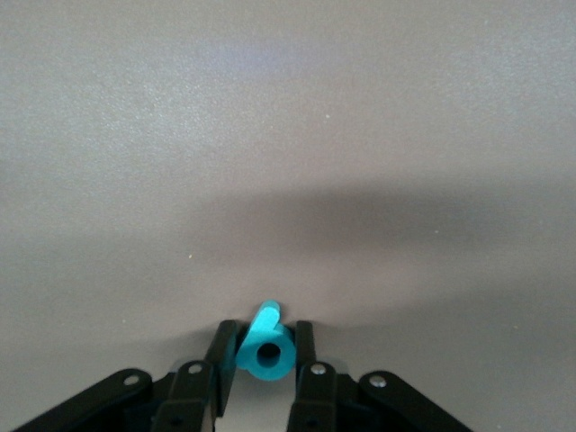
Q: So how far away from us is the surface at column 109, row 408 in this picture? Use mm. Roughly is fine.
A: ~98 mm
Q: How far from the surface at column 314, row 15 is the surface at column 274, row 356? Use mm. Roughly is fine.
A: ~145 mm
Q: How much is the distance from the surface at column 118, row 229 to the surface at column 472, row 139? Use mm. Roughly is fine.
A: ~157 mm
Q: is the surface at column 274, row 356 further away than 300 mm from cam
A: no
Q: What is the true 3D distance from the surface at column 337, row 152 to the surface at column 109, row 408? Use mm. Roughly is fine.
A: ~119 mm
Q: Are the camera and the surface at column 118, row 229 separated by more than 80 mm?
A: yes
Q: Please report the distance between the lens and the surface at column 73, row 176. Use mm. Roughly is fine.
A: ~149 mm
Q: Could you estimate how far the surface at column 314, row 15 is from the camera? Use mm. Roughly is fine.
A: ~139 mm
